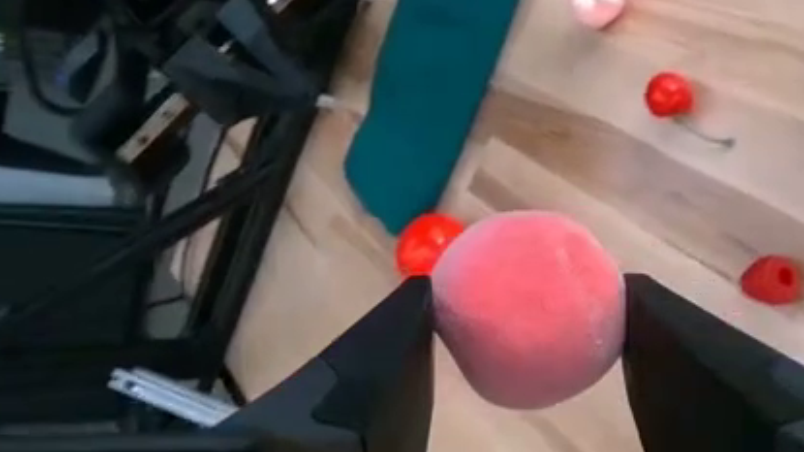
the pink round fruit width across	3 centimeters.
